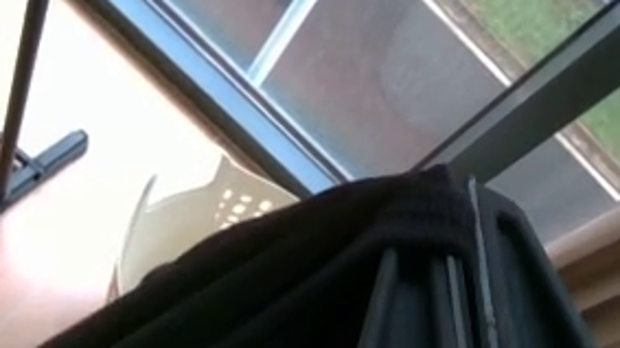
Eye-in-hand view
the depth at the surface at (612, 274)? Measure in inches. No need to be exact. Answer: Roughly 36 inches
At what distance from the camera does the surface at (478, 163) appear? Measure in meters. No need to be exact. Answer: Roughly 1.14 meters
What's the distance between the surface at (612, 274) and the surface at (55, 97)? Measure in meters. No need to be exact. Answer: Roughly 1.09 meters
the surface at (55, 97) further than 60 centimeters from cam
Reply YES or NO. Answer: YES
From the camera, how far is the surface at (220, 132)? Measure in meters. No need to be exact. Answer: Roughly 1.59 meters
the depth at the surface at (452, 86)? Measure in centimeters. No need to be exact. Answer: Roughly 133 centimeters
